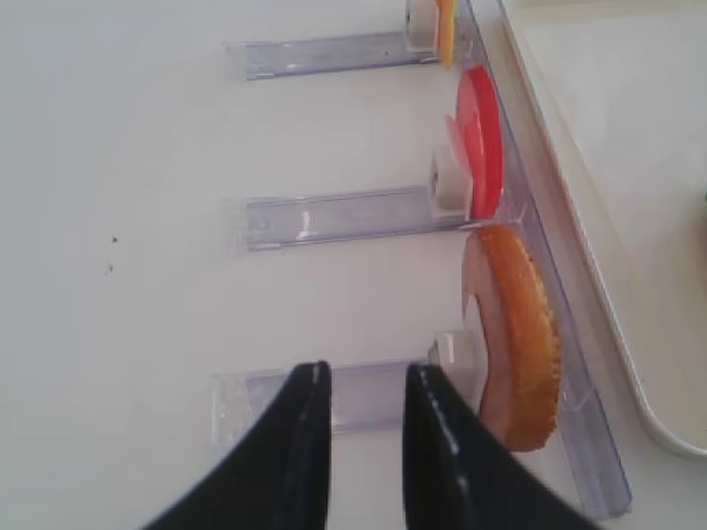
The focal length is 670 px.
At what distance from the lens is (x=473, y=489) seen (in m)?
0.078

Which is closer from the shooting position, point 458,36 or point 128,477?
point 128,477

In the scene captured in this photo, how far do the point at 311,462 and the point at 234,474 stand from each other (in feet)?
0.038

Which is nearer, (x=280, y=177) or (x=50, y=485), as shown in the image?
(x=50, y=485)

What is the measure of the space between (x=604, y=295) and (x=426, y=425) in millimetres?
253

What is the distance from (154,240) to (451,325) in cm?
17.1

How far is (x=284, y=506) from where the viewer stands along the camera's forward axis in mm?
75

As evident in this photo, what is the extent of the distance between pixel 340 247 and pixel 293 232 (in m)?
0.028

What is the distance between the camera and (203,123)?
0.429m

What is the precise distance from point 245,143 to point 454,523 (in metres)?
0.368

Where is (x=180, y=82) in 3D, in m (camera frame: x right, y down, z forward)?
(-0.117, -0.123, 0.450)

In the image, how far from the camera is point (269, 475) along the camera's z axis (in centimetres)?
8.1

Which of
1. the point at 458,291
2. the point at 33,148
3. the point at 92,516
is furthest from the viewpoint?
the point at 33,148

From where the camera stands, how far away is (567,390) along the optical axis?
303mm

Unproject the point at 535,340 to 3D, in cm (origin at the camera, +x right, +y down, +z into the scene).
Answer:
(5.8, 2.4, 21.6)

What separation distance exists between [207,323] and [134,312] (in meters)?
0.039

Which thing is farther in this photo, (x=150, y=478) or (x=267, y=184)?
(x=267, y=184)

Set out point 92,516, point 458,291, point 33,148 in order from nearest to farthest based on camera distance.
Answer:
point 92,516 → point 458,291 → point 33,148

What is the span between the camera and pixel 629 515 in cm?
27.3

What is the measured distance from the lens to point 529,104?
1.355 ft

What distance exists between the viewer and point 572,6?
46.5cm

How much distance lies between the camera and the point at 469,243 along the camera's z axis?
0.894ft

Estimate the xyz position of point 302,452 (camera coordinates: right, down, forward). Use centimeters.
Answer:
(-0.7, 2.4, 8.7)
